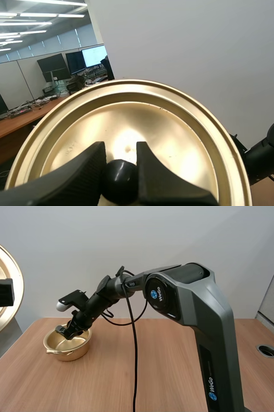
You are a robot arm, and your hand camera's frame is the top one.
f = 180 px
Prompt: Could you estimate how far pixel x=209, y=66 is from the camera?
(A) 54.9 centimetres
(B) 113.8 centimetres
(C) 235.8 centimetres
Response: A

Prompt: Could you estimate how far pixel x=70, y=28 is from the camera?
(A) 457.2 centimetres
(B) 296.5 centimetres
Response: A

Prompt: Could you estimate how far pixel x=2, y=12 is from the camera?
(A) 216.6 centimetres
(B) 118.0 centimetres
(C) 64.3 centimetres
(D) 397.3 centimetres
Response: D

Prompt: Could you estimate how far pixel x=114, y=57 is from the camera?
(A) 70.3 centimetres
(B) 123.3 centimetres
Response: A

